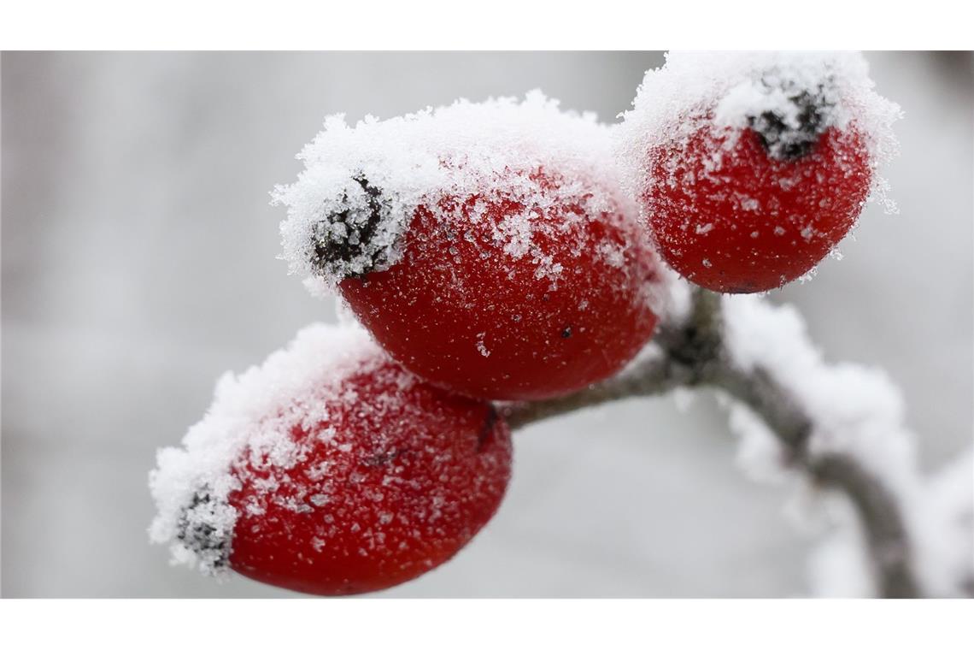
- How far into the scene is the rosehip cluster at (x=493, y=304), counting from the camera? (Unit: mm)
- 56mm
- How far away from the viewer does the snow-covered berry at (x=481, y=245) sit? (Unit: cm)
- 5.6cm
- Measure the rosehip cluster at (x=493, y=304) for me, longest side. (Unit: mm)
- 36mm
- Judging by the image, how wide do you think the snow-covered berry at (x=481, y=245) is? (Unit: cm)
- 1.3cm
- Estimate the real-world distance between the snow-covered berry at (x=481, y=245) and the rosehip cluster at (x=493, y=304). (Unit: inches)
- 0.1in
